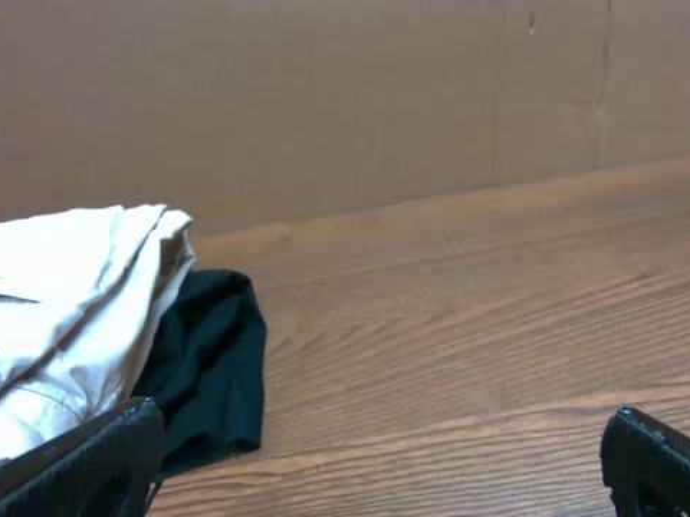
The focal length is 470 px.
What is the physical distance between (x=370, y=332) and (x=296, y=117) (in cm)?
30.2

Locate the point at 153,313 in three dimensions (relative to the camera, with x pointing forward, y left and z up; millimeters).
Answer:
(334, 131, -38)

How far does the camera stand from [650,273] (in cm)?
39.3

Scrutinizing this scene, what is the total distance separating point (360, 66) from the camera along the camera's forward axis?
548 mm

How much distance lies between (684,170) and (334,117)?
0.46 meters

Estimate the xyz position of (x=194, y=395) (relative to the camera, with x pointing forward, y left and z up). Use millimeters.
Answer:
(338, 105, -97)

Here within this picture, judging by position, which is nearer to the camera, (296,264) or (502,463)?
(502,463)

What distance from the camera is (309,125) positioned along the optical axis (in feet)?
1.89

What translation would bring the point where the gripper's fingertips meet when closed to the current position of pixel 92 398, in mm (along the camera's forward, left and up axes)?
(172, 145, -43)

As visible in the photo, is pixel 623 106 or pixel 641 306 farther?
pixel 623 106

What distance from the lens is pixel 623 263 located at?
1.363ft

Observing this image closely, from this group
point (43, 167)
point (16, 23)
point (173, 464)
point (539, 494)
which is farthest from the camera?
point (43, 167)

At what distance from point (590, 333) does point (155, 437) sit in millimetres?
335

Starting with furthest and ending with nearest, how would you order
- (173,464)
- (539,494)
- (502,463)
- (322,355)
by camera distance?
(322,355), (173,464), (502,463), (539,494)

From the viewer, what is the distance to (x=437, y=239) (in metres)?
0.52

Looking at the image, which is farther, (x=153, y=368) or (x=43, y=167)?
(x=43, y=167)

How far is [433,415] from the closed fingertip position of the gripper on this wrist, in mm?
229

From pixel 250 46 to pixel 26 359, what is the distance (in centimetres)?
40.9

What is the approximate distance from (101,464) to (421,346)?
1.011 feet

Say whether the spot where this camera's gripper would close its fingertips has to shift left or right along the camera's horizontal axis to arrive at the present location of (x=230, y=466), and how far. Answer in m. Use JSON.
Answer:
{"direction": "left", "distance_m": 0.080}

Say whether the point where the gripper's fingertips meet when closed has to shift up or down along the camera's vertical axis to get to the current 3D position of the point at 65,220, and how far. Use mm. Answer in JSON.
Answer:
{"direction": "up", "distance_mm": 63}

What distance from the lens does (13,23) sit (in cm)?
51.3

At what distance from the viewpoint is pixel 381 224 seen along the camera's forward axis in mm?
575

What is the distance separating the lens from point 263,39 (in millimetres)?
530

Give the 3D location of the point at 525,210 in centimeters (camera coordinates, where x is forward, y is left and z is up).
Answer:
(54.1, -21.6, 5.7)

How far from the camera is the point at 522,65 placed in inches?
21.89

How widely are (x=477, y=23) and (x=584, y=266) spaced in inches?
12.29
